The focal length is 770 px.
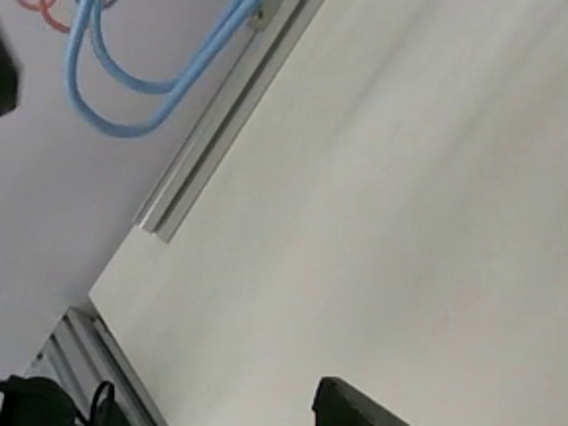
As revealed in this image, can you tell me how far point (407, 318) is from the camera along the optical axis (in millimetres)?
551

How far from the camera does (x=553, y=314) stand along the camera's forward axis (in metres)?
0.47

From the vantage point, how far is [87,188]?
35.34 inches

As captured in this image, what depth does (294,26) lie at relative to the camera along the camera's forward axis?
0.86 m

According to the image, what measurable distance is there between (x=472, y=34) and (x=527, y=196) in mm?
183

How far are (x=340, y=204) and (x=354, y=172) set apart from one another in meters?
0.03

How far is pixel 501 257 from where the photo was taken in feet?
1.71

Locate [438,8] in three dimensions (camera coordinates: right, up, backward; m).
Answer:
(0.130, 0.174, -0.712)

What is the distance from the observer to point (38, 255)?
35.22 inches

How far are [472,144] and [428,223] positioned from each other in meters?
0.07

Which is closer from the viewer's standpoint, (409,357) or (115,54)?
(409,357)

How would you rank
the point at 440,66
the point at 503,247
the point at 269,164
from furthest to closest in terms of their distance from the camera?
the point at 269,164
the point at 440,66
the point at 503,247

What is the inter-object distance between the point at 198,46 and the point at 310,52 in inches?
5.91

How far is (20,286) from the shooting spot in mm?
897

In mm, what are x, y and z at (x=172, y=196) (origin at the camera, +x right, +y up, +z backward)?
(-123, 18, -845)

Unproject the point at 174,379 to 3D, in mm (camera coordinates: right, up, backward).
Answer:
(-102, -156, -707)

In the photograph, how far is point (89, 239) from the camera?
0.92 m

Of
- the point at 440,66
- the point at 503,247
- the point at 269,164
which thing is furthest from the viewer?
the point at 269,164

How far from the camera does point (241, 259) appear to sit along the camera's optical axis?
28.84 inches

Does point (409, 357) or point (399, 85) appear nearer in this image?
point (409, 357)

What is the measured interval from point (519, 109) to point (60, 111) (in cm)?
49.6

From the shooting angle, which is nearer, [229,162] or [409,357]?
[409,357]

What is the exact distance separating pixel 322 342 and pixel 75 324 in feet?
1.34
